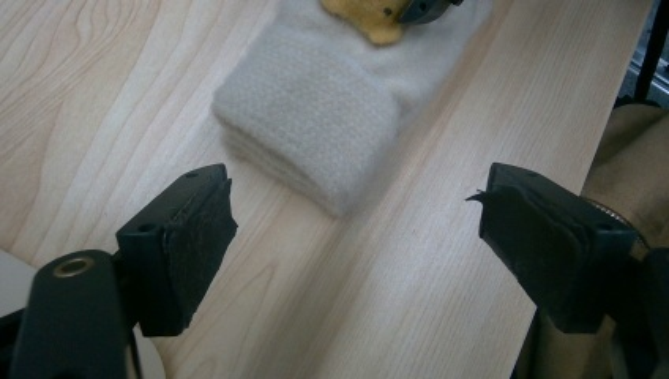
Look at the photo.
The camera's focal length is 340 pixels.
Work out how far the spot at x=564, y=78 is from the spot at x=41, y=155.
A. 16.8 cm
B. 28.5 cm
C. 9.9 cm
B
The spot at x=30, y=322 to the spot at x=108, y=277, how far (cm)?
1.2 cm
I need to know: is the spot at x=30, y=322 nearer the camera than the spot at x=336, y=351 is?
A. Yes
B. No
A
Taking depth into account, what's the distance between the spot at x=232, y=79 and the spot at x=336, y=351?
A. 12.6 cm
B. 6.4 cm
A
Checking: how far is the spot at x=232, y=79 from my camera right now?
A. 27.0 cm
B. 3.8 cm
C. 7.3 cm
D. 14.0 cm
D
Of the spot at x=108, y=277 and the spot at x=131, y=182, is the latter farther from the camera?
A. No
B. Yes
B
Checking: how far is the spot at x=41, y=155 from my camera right now?
A. 52.9 cm
B. 29.1 cm
C. 8.8 cm
D. 16.0 cm
D
